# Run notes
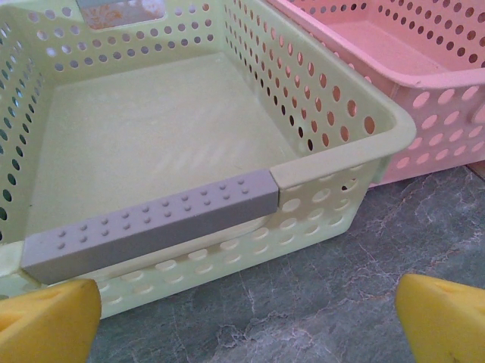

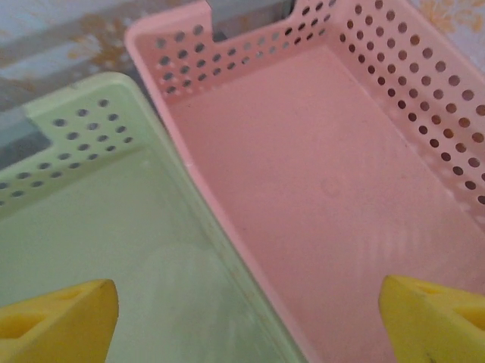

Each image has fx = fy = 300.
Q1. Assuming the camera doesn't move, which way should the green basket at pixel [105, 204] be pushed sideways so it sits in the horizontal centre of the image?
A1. Right.

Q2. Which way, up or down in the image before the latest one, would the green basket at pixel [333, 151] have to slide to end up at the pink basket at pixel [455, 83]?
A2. Up.

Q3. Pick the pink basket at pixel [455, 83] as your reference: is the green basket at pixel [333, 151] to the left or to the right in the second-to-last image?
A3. Left.

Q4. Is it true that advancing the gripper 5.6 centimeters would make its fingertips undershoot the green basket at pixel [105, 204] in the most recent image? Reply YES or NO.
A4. YES.

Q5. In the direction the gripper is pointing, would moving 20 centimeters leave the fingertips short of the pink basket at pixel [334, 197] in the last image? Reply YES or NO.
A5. NO.

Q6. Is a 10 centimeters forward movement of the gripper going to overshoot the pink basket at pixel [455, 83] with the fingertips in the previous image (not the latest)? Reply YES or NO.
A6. YES.

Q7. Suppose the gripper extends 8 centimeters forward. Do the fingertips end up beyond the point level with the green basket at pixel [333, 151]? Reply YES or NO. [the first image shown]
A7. YES.

